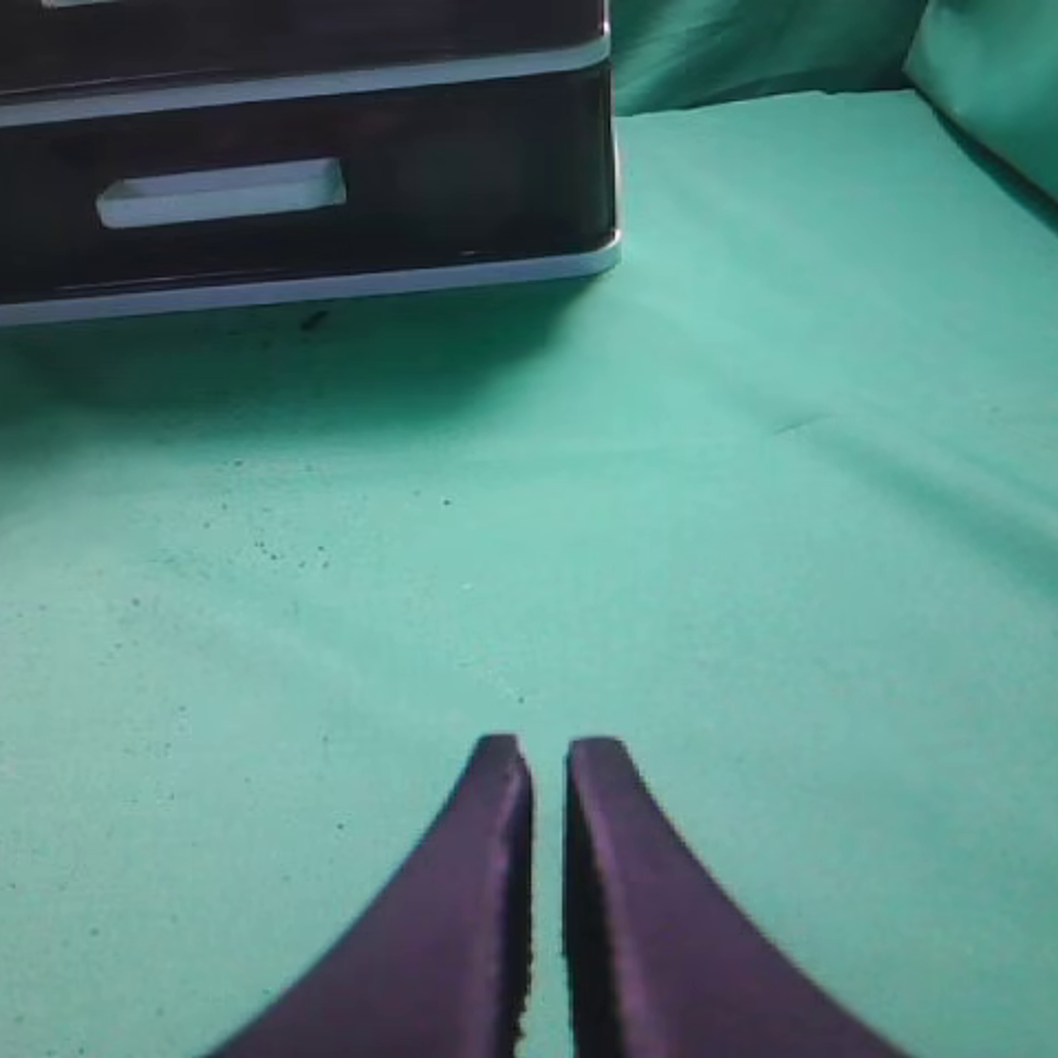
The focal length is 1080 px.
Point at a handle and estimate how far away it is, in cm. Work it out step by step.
Location: (287, 186)
Opposite edges: (97, 207), (343, 181)
Apparent size = √((343 − 97)² + (207 − 181)²) = 247 px
Real size ≈ 10.0 cm
Depth = focal length × real size / apparent size = 1080 × 10.0 / 247 = 43.7 cm
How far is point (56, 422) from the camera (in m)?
0.433
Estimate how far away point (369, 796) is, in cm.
26.8
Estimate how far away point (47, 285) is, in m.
0.500
